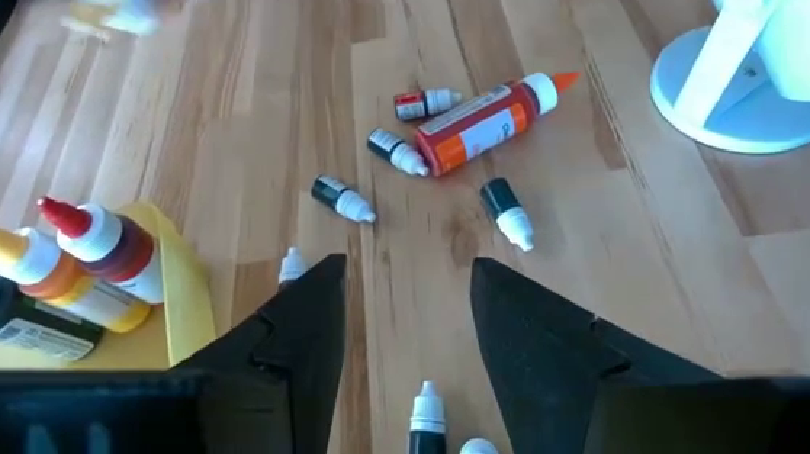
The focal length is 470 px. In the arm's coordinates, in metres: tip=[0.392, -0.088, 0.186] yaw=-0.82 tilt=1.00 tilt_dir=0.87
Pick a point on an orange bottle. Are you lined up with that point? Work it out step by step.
Orange bottle: pixel (44, 269)
Going straight down, the gripper lands at: (458, 429)
Offset right in the image ~ -0.203 m
Offset up in the image ~ 0.066 m
Image right, in the arm's axes = (cos(yaw), sin(yaw)) = (cos(-0.82), sin(-0.82)) = (0.682, -0.731)
Image up, in the arm's axes = (-sin(yaw), cos(yaw)) = (0.731, 0.682)
Move = offset right * image right + offset up * image up = -0.203 * (0.682, -0.731) + 0.066 * (0.731, 0.682) = (-0.090, 0.193) m
New position = tip + move = (0.392, -0.088) + (-0.090, 0.193) = (0.302, 0.105) m
Distance to move = sqrt((-0.090)**2 + 0.193**2) = 0.213 m
Lined up (within 0.02 m)? 0.213 >= 0.02, so no
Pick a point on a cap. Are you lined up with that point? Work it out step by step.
Cap: pixel (67, 216)
Going straight down, the gripper lands at: (458, 429)
Offset right in the image ~ -0.175 m
Offset up in the image ~ 0.080 m
Image right, in the arm's axes = (cos(yaw), sin(yaw)) = (cos(-0.82), sin(-0.82)) = (0.682, -0.731)
Image up, in the arm's axes = (-sin(yaw), cos(yaw)) = (0.731, 0.682)
Move = offset right * image right + offset up * image up = -0.175 * (0.682, -0.731) + 0.080 * (0.731, 0.682) = (-0.061, 0.182) m
New position = tip + move = (0.392, -0.088) + (-0.061, 0.182) = (0.331, 0.094) m
Distance to move = sqrt((-0.061)**2 + 0.182**2) = 0.192 m
Lined up (within 0.02 m)? 0.192 >= 0.02, so no
